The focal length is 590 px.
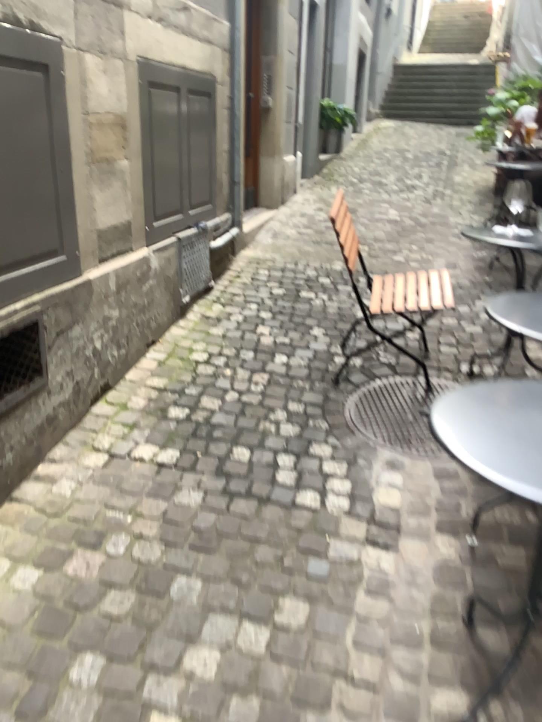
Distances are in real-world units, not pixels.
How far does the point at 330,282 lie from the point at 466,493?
227cm

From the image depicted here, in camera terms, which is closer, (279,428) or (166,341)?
(279,428)

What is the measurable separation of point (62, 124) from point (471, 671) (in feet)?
7.16

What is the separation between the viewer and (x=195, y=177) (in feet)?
11.6

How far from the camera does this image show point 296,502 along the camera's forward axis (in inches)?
85.1

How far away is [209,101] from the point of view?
3.62m

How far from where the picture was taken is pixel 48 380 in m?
2.22

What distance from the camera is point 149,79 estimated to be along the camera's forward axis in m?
2.79

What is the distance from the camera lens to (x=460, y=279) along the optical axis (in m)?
4.38

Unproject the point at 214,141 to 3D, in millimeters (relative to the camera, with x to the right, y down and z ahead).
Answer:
(-353, -1354, 3775)

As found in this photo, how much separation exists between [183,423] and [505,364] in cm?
182

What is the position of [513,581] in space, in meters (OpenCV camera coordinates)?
(0.75, 0.70, 1.82)

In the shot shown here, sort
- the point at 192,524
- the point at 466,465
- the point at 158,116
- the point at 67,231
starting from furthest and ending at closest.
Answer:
the point at 158,116 → the point at 67,231 → the point at 192,524 → the point at 466,465

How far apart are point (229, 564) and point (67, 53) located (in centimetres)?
185

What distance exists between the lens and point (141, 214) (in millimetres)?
2871

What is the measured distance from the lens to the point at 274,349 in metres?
3.25

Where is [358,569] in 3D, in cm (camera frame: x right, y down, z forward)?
(28, 69, 188)

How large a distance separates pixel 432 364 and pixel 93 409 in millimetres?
1810

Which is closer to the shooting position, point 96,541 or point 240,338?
point 96,541

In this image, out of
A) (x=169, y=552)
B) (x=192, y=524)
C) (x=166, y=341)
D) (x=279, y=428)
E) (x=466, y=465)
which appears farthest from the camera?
(x=166, y=341)

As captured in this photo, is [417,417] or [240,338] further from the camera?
[240,338]

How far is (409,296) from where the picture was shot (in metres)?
2.88

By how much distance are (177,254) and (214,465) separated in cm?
145
